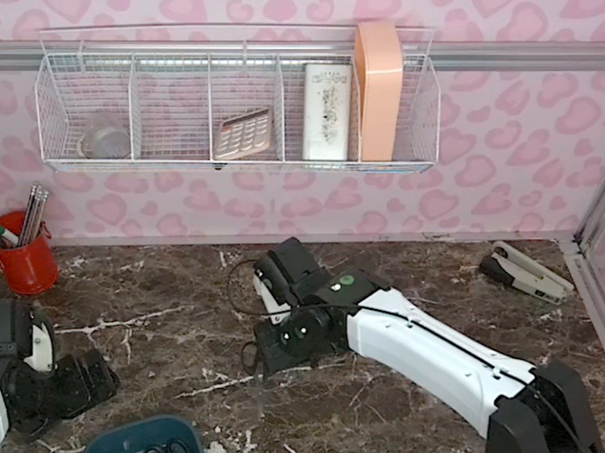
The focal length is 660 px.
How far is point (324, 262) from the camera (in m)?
1.206
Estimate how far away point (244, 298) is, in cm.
115.1
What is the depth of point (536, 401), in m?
0.581
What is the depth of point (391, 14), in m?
0.953
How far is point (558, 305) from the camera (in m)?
1.134
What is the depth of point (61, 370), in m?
0.798
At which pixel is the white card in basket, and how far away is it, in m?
(327, 93), 0.936 m
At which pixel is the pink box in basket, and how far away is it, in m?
(379, 47), 0.832 m
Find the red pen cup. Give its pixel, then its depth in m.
(28, 266), 1.161 m
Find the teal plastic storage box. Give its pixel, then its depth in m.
(109, 442), 0.914 m
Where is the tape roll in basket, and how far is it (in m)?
(100, 142), 0.949 m
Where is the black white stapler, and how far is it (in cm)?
(505, 264), 116.5 cm
